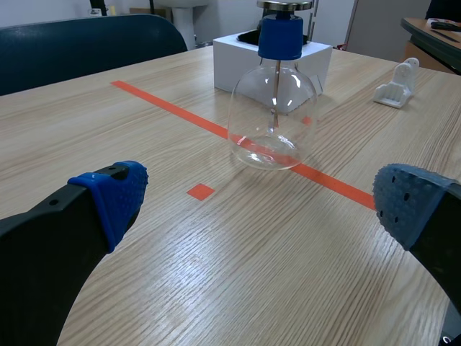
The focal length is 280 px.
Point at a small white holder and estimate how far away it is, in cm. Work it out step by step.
Position in the image: (395, 86)
Edge pixels: (383, 104), (419, 64)
Size in the image = √((419 - 383)² + (104 - 64)²) = 54 px
True size ≈ 8.1 cm
Distance from the camera = focal length × true size / size in the image = 280 × 8.1 / 54 = 42.0 cm
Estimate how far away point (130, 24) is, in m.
0.619
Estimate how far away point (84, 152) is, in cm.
32.1
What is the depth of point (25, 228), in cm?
6.1
